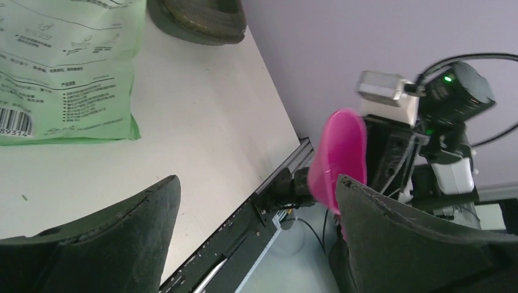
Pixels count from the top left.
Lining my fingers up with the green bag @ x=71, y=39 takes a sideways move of 190 millimetres left.
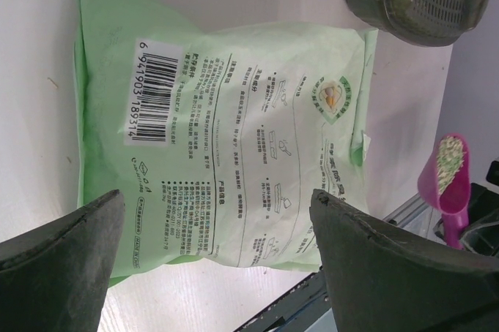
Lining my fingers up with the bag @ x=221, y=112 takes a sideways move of 3 millimetres right.
